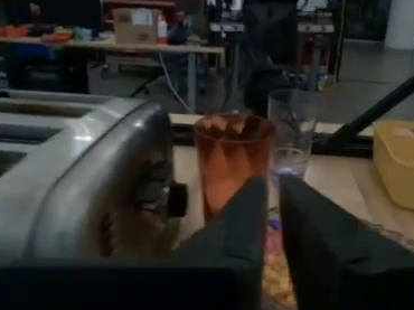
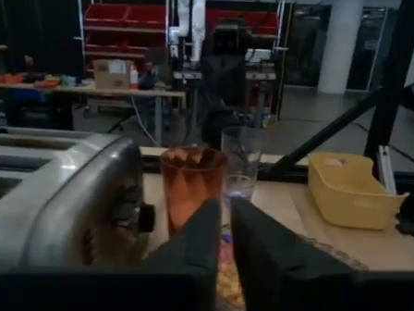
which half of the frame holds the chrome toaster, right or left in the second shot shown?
Left.
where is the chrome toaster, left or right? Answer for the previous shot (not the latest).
Left.
